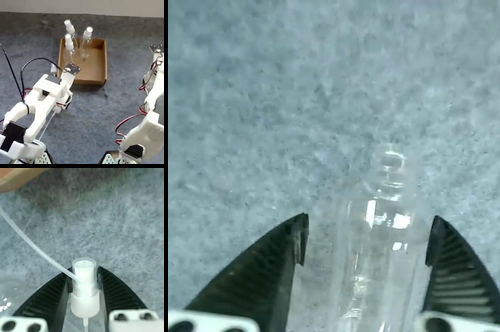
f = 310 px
How far does the spot at pixel (305, 171) lie from the point of view of this shot? Measure in millimeters. Digits only. 149
Based on this photo, what's the distance between the spot at pixel (434, 195) and the spot at pixel (351, 114)? Measure in millimeters. Digits only. 57
Give the depth of the spot at pixel (434, 195) relative to the camera. Measure in millimeters. Digits only. 153
Tell me how far into the scene the spot at pixel (384, 154) sits, measured from the camera. Measure in millimeters. Digits only. 146
Camera-wise, the spot at pixel (351, 114) or the spot at pixel (363, 277), which is closer? spot at pixel (351, 114)
